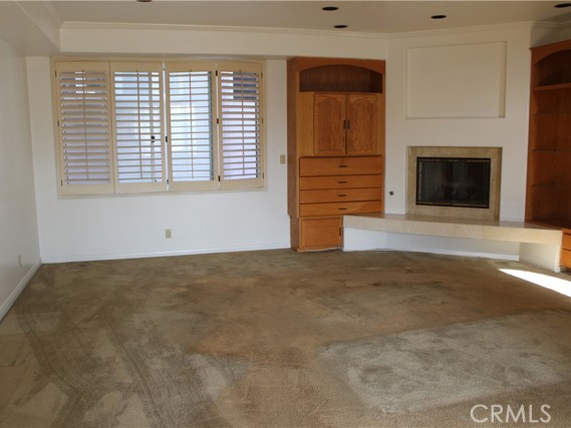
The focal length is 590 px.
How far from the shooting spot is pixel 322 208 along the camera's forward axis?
22.3 ft

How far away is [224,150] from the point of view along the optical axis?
665cm

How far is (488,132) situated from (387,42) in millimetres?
1528

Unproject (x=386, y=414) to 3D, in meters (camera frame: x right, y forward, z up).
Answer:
(0.51, 2.98, -1.01)

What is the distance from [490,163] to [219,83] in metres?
3.09

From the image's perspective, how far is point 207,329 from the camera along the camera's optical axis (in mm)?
4276

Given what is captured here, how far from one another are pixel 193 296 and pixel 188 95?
2.46 meters

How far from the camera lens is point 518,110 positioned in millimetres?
6169

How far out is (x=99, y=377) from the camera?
3.45 meters

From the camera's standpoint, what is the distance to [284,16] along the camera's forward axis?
5.60 m

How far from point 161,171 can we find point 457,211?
334 centimetres

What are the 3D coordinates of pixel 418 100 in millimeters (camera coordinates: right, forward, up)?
(1508, 6667, 1281)

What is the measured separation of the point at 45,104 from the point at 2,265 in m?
2.20

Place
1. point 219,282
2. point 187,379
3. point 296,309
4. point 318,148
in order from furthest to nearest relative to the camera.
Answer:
point 318,148, point 219,282, point 296,309, point 187,379

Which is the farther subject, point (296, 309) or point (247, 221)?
point (247, 221)

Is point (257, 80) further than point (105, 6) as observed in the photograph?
Yes

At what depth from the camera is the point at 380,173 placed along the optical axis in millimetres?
6906

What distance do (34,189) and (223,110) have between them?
217cm

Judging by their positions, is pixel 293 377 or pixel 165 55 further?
pixel 165 55

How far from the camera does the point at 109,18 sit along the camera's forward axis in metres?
5.60

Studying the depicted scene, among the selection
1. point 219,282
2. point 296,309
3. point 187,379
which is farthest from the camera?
point 219,282

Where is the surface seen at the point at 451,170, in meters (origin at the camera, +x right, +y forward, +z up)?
(1.87, 6.67, 0.49)

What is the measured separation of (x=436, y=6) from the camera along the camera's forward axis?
5.26 meters
